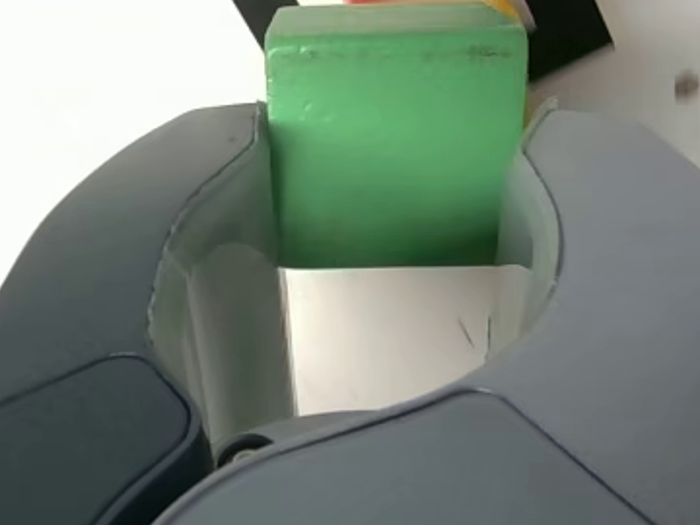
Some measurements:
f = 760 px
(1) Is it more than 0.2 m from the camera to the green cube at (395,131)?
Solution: no
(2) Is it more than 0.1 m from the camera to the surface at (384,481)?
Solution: no
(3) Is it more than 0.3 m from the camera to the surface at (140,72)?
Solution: no
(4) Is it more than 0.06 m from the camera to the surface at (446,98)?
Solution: yes
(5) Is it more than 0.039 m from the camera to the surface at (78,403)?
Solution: yes
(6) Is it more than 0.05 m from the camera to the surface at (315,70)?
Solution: yes
